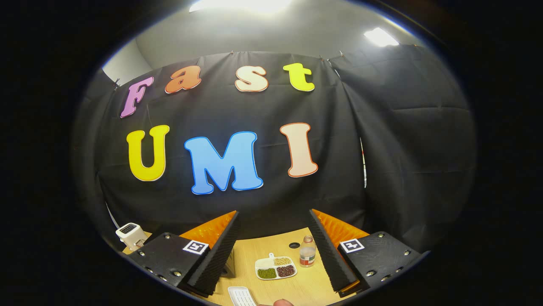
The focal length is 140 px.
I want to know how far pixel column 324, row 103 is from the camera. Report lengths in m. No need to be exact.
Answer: Roughly 0.73 m from the viewpoint.
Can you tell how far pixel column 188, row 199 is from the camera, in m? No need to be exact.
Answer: Depth: 0.53 m.
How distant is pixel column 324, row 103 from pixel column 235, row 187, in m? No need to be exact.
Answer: Looks like 0.73 m.
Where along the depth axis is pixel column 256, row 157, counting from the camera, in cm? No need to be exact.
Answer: About 63 cm from the camera.
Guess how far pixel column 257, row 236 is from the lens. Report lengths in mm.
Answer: Estimated at 606 mm.
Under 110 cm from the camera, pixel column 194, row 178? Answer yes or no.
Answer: yes
